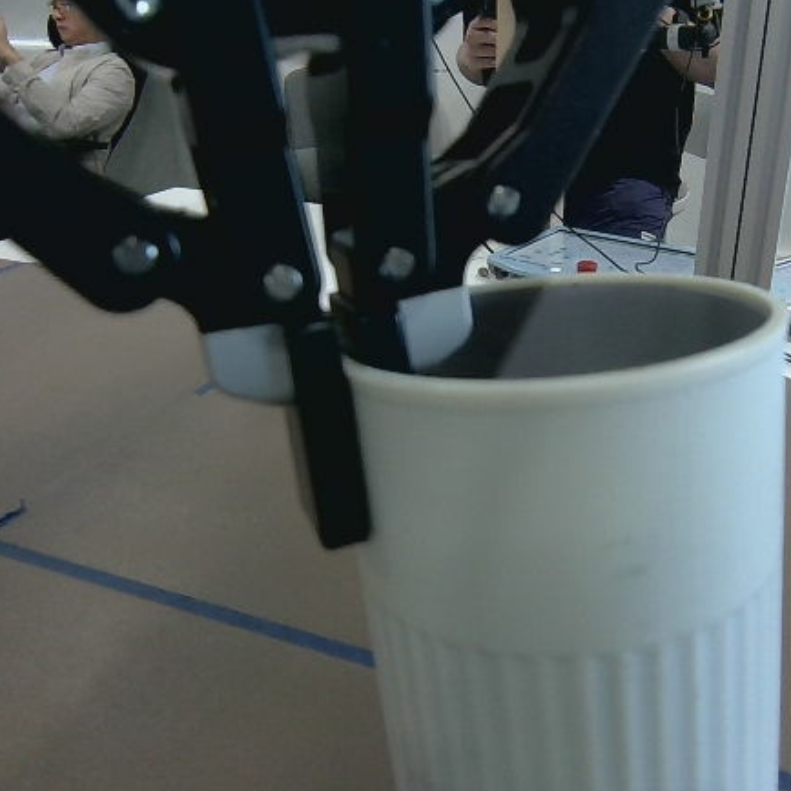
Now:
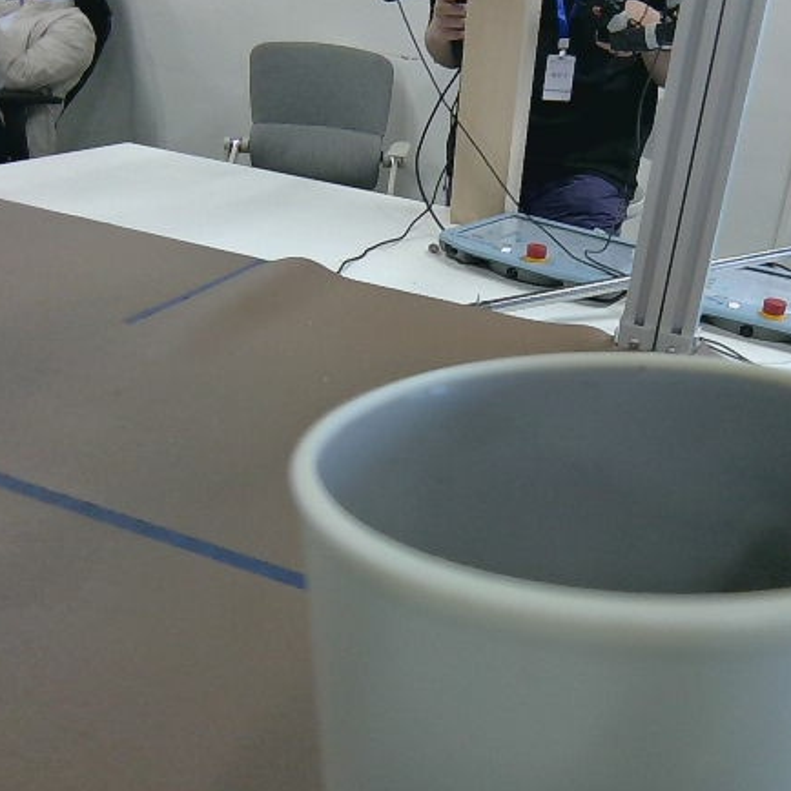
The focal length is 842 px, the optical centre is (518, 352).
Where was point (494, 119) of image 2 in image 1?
hidden
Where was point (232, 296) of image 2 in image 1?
hidden
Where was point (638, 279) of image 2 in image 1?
hidden
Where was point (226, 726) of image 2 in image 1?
out of view
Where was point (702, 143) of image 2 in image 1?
[755, 170]
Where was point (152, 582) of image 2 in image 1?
[254, 677]
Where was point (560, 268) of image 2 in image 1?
hidden
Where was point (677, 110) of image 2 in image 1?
[726, 139]
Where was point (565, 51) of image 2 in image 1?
hidden
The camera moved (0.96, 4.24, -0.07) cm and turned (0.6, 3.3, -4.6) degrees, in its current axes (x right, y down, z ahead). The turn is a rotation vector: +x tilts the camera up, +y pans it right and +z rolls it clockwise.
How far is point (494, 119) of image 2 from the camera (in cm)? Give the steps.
In image 1: hidden, so can't triangulate
Estimated depth ≈ 133.0 cm
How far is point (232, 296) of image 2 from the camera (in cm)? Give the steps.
In image 1: hidden, so can't triangulate
Estimated depth ≈ 74.3 cm
